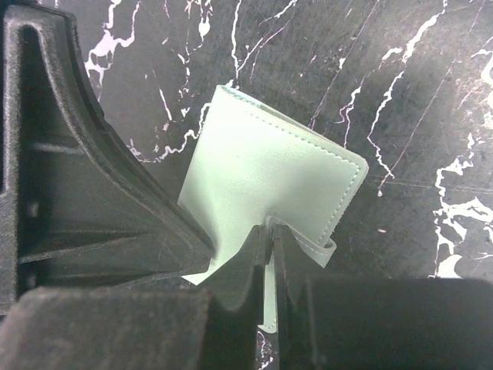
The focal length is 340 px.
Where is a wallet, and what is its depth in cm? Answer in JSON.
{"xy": [271, 175], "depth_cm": 14.9}
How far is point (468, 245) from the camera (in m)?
0.14
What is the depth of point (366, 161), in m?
0.14
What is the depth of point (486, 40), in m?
0.12
